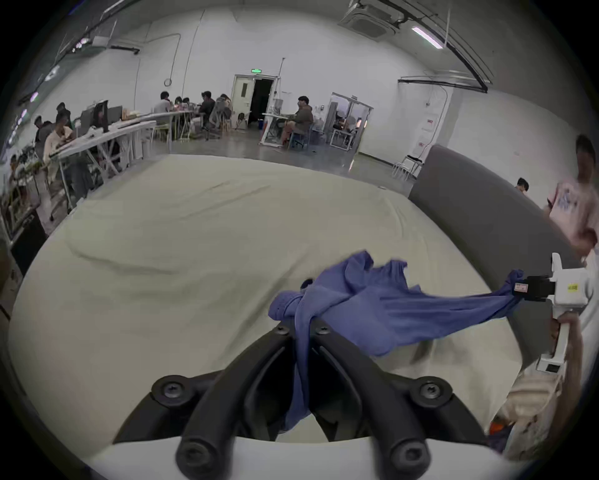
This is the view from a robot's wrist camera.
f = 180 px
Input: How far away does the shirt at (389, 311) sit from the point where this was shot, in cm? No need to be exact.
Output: about 23 centimeters
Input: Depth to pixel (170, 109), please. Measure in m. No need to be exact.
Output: about 2.63 meters
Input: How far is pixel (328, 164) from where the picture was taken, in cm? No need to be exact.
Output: about 364 centimeters
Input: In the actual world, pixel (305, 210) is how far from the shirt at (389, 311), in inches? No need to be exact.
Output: about 19 inches
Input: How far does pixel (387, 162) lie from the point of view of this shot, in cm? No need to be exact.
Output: about 669 centimeters
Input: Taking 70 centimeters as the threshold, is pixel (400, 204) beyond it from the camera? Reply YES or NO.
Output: YES
